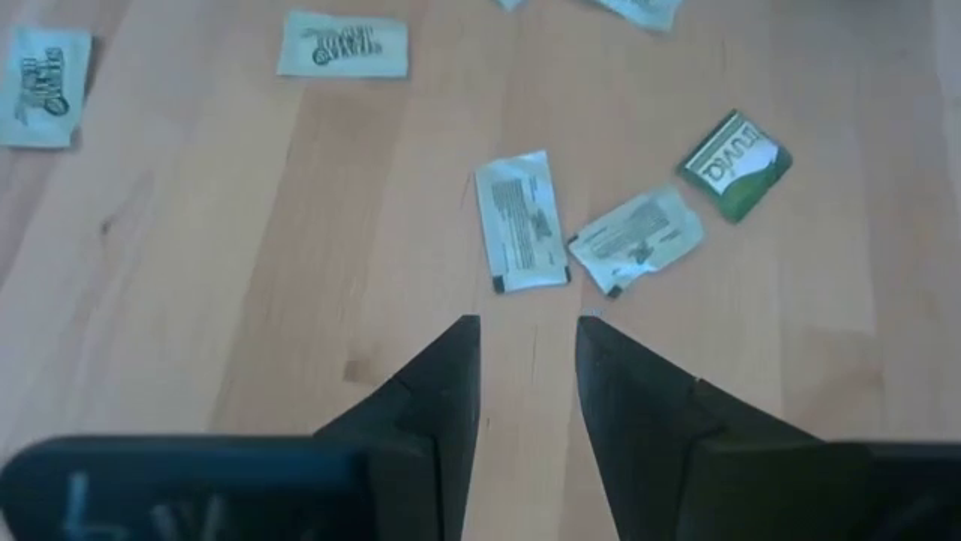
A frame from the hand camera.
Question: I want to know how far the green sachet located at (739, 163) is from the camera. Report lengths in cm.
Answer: 24.0

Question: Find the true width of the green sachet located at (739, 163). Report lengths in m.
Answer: 0.039

